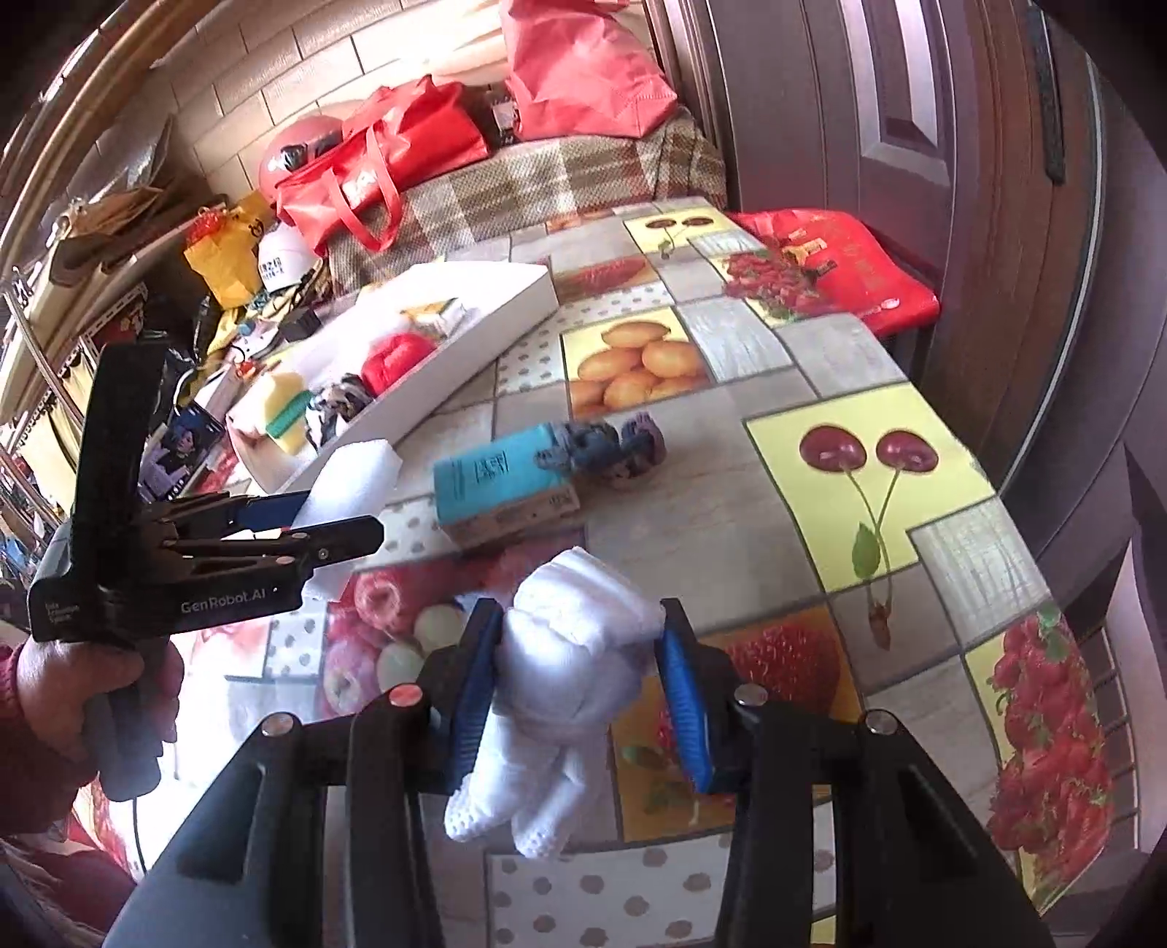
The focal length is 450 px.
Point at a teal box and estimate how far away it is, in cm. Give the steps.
Pixel: (492, 491)
Endpoints: (437, 509), (548, 470)
Span in pixels = √((548 − 437)² + (509 − 470)²) = 118 px
Actual span ≈ 6.2 cm
Depth = focal length × actual span ÷ span in pixels = 450 × 6.2 ÷ 118 = 23.6 cm
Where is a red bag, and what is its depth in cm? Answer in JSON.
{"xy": [411, 133], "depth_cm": 51.0}
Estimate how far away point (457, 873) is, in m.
0.129
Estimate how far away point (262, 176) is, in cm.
59.1
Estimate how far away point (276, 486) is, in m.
0.320
